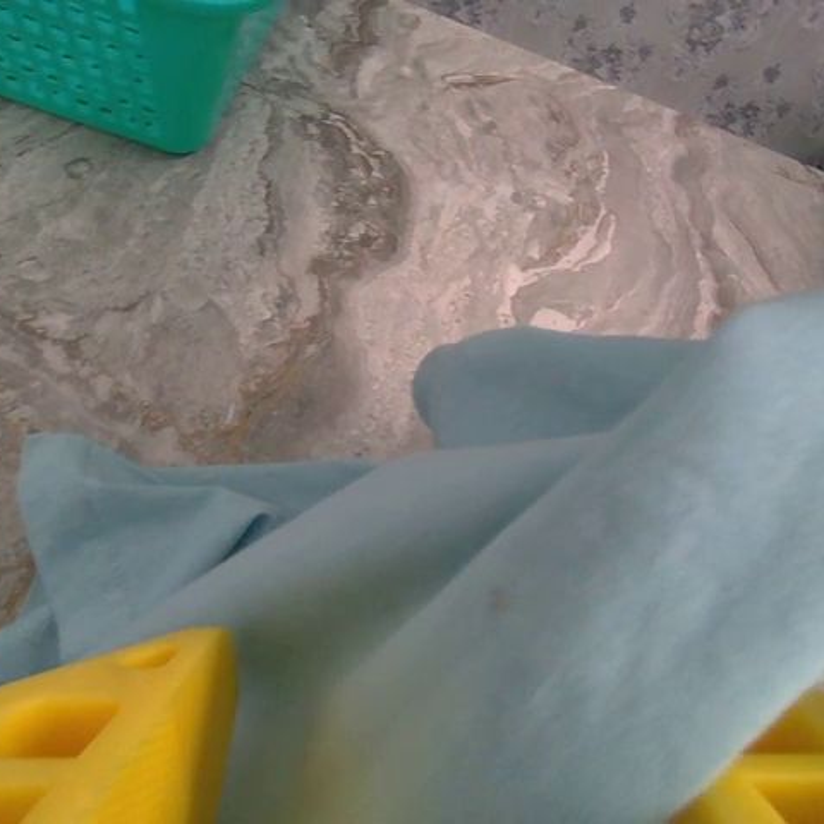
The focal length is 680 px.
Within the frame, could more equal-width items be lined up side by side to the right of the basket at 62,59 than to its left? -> yes
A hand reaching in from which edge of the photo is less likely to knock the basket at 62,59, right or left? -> right
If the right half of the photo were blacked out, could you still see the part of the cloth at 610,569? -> no
